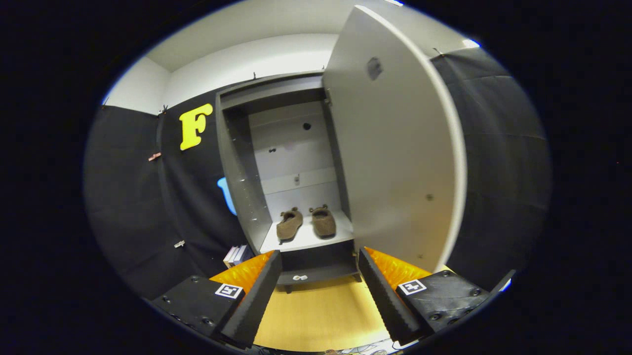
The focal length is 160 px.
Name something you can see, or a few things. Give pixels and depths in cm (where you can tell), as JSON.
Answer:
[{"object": "light wooden floor", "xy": [321, 310]}, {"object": "pale shelf", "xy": [308, 239], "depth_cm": 54.0}, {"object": "grey shoe cabinet", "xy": [237, 182], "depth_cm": 47.5}]

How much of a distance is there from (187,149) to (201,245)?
0.70 metres

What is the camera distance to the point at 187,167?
0.73 metres

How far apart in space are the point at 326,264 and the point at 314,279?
11.3cm

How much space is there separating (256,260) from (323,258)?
64.4 cm

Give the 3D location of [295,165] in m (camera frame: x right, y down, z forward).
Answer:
(-0.114, -0.097, 0.728)

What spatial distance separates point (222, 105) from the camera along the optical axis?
0.37 meters

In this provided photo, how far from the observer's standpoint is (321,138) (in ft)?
2.33

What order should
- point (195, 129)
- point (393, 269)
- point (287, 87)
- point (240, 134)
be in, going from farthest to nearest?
point (195, 129)
point (240, 134)
point (287, 87)
point (393, 269)

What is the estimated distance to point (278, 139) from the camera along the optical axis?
69.3cm

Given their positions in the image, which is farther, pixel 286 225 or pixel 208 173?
pixel 208 173

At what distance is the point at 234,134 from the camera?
0.49 metres

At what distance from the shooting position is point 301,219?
0.67m

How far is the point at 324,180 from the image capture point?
0.75 meters

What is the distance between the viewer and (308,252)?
0.74m

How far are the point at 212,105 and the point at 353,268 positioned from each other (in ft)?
4.07

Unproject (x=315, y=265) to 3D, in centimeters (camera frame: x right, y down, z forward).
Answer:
(-1.8, 40.6, 62.5)

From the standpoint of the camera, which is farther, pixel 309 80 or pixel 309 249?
pixel 309 249
